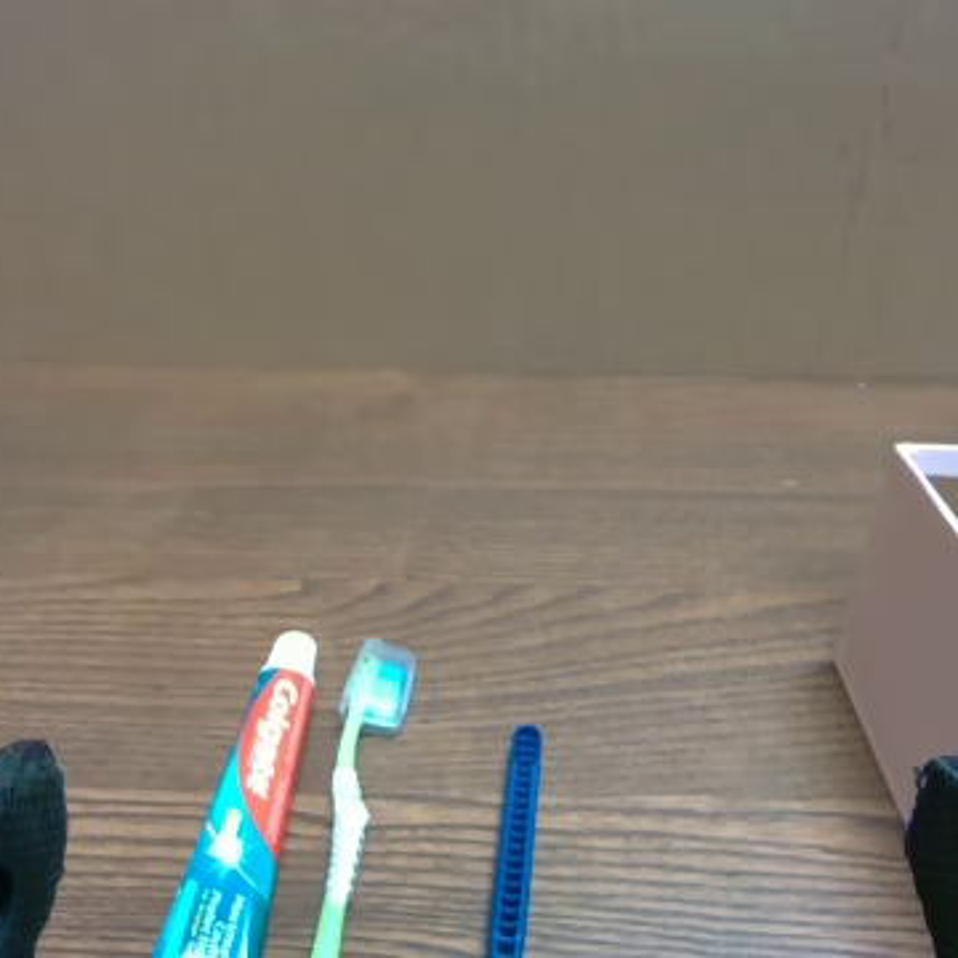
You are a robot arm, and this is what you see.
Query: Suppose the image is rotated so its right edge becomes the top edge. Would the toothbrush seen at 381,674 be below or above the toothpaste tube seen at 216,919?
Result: above
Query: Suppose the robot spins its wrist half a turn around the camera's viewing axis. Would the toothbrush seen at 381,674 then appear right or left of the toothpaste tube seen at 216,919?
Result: left
